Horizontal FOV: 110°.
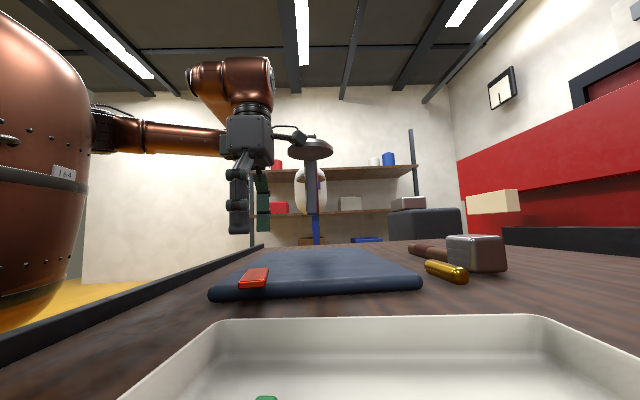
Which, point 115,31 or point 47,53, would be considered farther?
point 115,31

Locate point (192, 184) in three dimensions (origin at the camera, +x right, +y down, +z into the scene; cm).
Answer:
(-269.8, -32.8, 480.5)

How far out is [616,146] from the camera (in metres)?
0.74

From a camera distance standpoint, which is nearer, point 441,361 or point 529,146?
point 441,361

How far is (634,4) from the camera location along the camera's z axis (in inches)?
83.62

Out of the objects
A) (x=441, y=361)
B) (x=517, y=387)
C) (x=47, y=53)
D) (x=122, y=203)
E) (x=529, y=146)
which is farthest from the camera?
(x=122, y=203)

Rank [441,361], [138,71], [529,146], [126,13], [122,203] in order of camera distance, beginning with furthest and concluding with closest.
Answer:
[122,203] → [138,71] → [126,13] → [529,146] → [441,361]

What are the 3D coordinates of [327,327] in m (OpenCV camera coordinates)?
(0.006, 0.104, 0.186)

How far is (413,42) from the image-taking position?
4.00 meters

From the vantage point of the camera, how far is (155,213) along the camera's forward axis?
4.71 metres

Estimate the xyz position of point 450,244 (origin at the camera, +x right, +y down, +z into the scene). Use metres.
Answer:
(0.284, 0.097, 0.493)

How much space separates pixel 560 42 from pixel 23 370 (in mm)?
4814

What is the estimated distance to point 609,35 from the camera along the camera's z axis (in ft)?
8.01

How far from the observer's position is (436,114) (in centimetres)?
518.3

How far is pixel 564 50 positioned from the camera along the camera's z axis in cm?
286.9

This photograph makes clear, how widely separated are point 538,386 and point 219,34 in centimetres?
479.4

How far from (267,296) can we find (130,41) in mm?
5256

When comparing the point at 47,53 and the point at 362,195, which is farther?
the point at 362,195

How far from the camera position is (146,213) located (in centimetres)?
470.3

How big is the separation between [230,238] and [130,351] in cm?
483.5

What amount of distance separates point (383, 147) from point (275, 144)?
7.831 feet

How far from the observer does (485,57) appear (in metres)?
4.12

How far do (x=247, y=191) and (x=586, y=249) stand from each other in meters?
1.13
